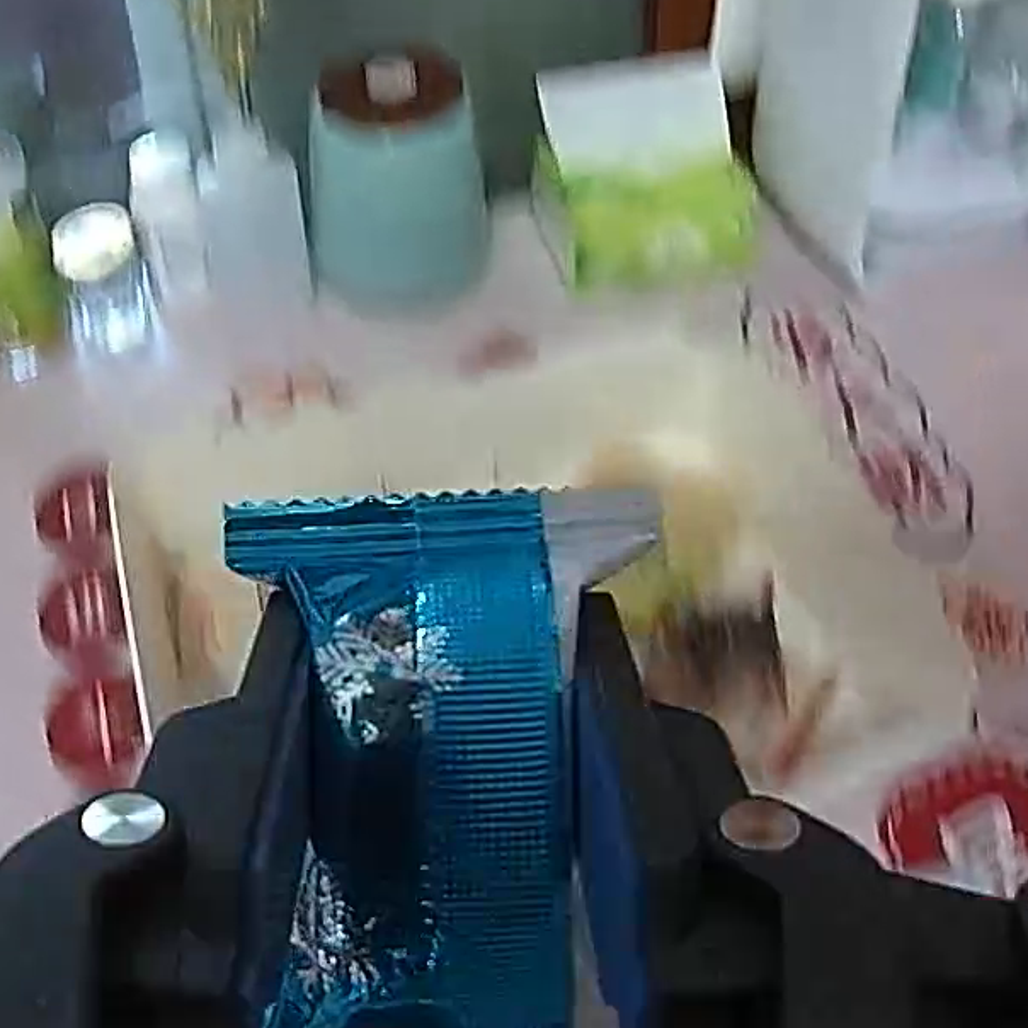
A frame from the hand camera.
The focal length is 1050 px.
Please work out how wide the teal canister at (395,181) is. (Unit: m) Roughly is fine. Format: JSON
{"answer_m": 0.10}
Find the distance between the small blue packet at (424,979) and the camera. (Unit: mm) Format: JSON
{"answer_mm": 97}
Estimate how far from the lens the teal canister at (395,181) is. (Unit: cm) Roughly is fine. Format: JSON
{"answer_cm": 60}
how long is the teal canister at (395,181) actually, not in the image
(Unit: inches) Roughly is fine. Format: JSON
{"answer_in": 6}
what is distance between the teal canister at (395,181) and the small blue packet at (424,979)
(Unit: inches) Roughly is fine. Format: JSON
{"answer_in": 21}
